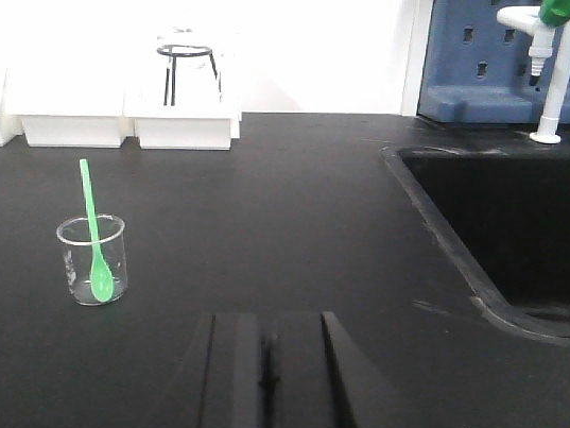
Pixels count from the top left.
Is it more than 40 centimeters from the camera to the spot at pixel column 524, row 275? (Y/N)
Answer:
Y
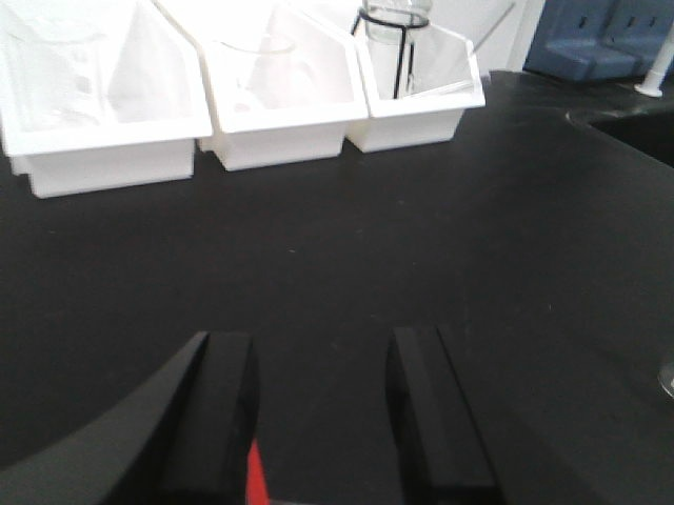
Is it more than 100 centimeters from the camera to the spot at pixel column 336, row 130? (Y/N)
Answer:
N
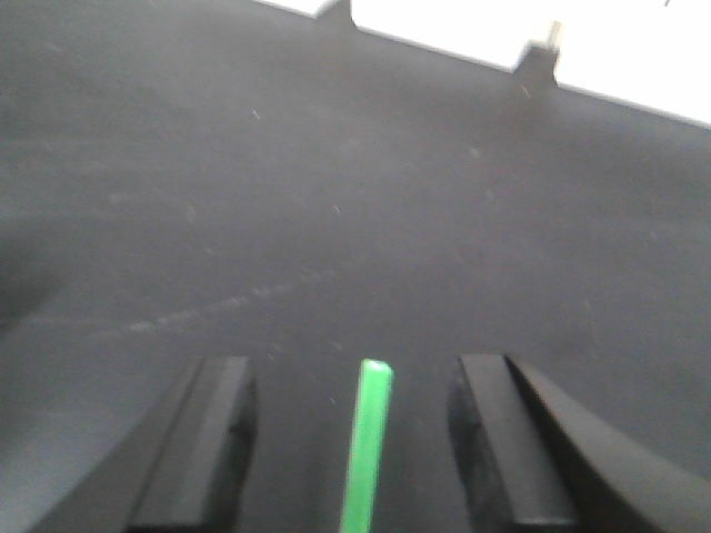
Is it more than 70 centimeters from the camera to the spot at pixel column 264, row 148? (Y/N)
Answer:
N
